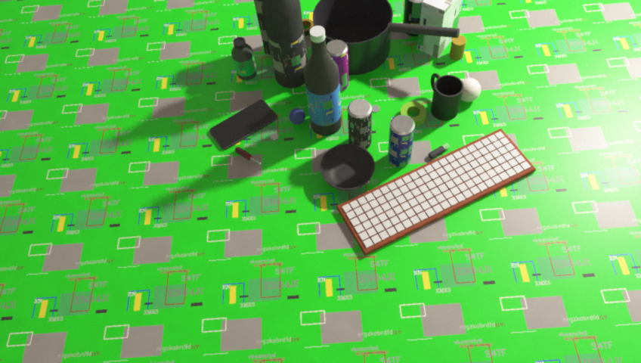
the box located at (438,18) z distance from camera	4 feet.
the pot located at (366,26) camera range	5 feet.
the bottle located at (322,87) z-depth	4 feet.
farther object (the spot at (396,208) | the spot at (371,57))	The spot at (371,57).
